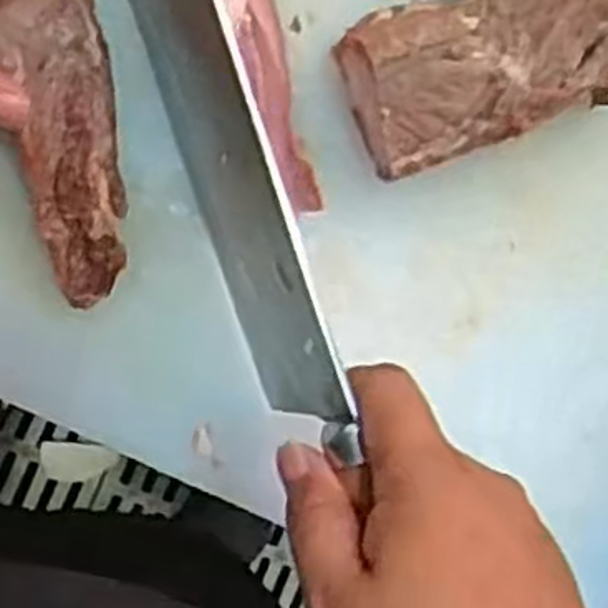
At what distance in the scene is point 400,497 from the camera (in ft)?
1.10

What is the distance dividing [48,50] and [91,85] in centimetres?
2.1

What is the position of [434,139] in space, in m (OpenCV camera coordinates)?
(0.051, -0.064, 0.440)

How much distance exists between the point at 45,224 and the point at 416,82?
15.2 centimetres

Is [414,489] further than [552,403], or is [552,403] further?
[552,403]

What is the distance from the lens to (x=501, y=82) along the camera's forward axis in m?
0.44

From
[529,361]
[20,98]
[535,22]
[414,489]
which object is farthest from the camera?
[529,361]

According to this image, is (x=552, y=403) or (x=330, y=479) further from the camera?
(x=552, y=403)

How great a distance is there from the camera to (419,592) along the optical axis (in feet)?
1.05

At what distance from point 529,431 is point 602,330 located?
0.178 ft

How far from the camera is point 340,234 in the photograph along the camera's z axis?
464 millimetres

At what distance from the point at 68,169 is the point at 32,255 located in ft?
0.13

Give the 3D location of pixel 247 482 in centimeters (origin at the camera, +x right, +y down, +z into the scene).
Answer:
(-2.3, 7.5, 44.9)

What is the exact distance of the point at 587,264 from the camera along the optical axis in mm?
487

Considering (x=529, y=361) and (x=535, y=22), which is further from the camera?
(x=529, y=361)

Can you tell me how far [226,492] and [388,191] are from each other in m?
0.14

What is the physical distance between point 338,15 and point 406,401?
0.18 m

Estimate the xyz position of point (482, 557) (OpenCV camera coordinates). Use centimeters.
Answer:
(5.3, 7.6, 32.7)

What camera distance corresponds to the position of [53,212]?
1.363 feet

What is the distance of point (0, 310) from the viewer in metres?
0.43

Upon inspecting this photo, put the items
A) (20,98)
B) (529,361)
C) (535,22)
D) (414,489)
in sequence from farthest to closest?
(529,361) > (535,22) > (20,98) > (414,489)

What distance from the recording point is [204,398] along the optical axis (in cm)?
44.8

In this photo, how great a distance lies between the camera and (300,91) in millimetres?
457
